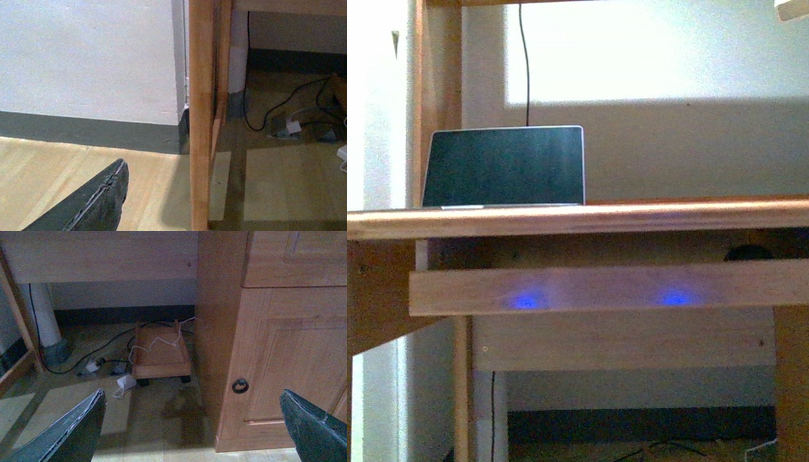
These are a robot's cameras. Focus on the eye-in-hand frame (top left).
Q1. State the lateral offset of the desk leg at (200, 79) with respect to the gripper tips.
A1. 3.3 centimetres to the left

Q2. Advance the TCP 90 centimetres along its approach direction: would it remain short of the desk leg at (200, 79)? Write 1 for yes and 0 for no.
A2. 0

